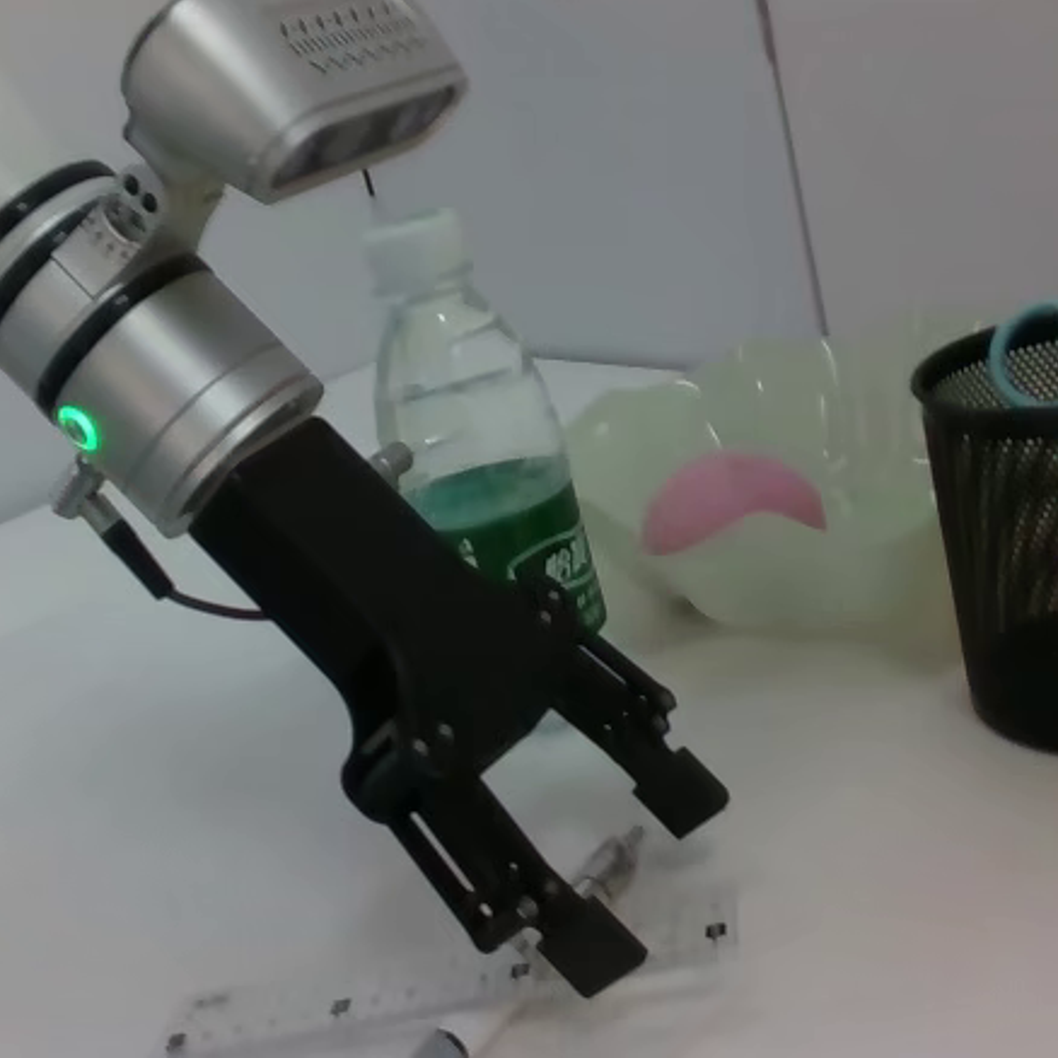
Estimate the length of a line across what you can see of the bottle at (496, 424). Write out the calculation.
Physical span ~ 4.9 cm
Endpoints: (414, 456), (552, 403)
Span in pixels = sqrt((552 - 414)**2 + (456 - 403)**2) = 148 px
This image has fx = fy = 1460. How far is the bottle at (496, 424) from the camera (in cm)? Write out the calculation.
Distance = focal length * physical span / span in pixels = 1460 * 4.9 / 148 = 48.3 cm
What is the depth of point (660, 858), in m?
0.407
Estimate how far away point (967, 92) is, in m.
0.612
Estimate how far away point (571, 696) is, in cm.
37.2
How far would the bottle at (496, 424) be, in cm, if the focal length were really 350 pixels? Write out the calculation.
Distance = focal length * physical span / span in pixels = 350 * 4.9 / 148 = 11.6 cm
